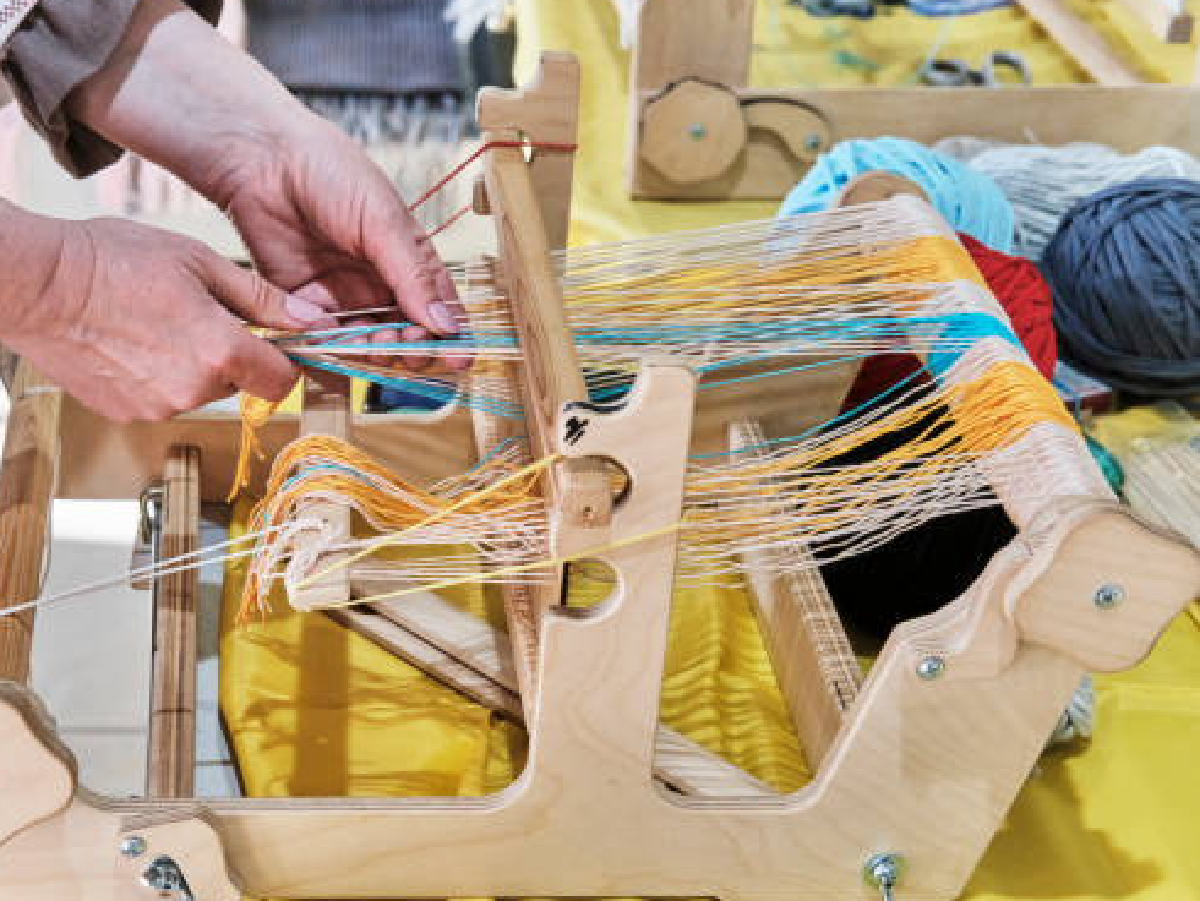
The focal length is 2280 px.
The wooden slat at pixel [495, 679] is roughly 3.1cm across.
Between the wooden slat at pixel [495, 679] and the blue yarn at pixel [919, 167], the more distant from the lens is the blue yarn.
